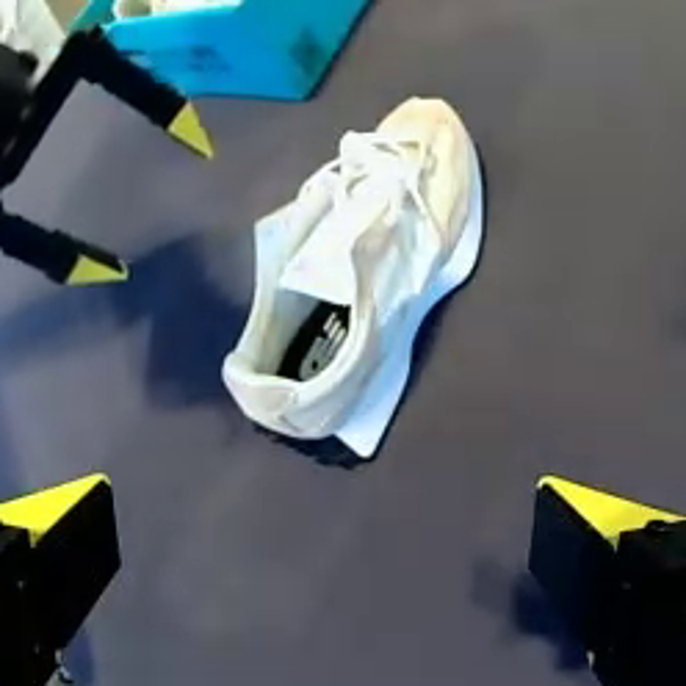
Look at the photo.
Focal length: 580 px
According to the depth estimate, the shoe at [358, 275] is three hundred fifty-one millimetres from the camera.
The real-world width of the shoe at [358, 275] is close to one hundred thirty-two millimetres.
